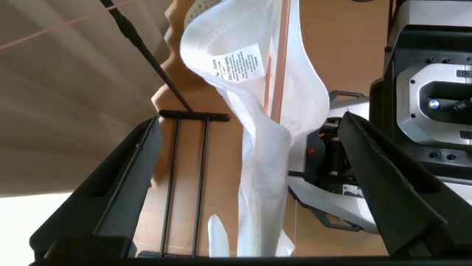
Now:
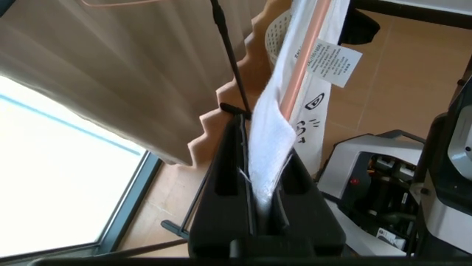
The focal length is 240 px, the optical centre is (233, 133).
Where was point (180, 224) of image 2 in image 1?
[158, 250]
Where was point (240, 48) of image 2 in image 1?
[162, 47]
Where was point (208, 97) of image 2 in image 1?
[143, 110]
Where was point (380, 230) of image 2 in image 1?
[344, 186]
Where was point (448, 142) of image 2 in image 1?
[395, 111]
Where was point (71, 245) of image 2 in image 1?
out of view
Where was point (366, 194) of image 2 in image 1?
[325, 159]
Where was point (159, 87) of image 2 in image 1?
[83, 120]
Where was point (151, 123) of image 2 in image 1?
[88, 162]
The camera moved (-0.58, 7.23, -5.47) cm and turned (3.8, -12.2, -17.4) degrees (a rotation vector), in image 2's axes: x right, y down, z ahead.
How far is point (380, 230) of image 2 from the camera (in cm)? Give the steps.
Match in image 1: (344, 186)
Lens distortion: small
With the camera's turn undone = (344, 186) rotated by (-3.8, 12.2, 17.4) degrees = (389, 255)
Parallax in y = 255 - 230 = 25 px
Pixels from centre = 255 - 133 = 122 px
Depth = (focal length * move down - pixels from centre * move ahead) / parallax = (240 * 7.23 - 122 * (-5.47)) / 25 = (1735.2 - (-667.34)) / 25 = 2402.54 / 25 = 96.1 cm
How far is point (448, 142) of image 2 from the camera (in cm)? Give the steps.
Match in image 1: (395, 111)
Lens distortion: small
With the camera's turn undone = (395, 111) rotated by (-3.8, 12.2, 17.4) degrees = (480, 192)
Parallax in y = 192 - 142 = 50 px
Pixels from centre = 192 - 133 = 59 px
Depth = (focal length * move down - pixels from centre * move ahead) / parallax = (240 * 7.23 - 59 * (-5.47)) / 50 = (1735.2 - (-322.73)) / 50 = 2057.93 / 50 = 41.2 cm
